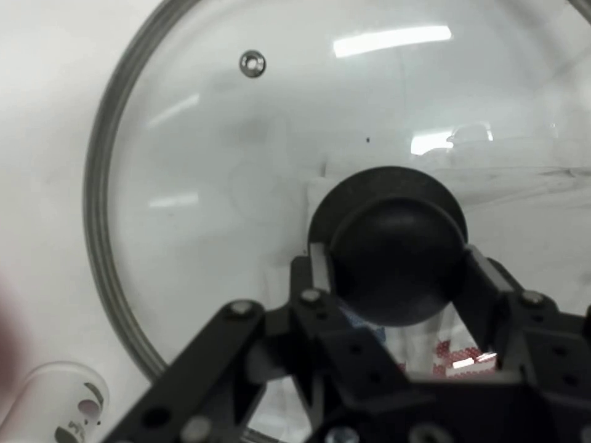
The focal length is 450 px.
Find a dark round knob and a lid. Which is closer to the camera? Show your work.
Dark round knob: pixel (398, 242), depth ≈ 14.9 cm
Lid: pixel (274, 96), depth ≈ 21.4 cm
Depths: 14.9 < 21.4
Answer: dark round knob
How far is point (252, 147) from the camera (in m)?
0.22
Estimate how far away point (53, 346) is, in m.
0.24
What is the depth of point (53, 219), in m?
0.22
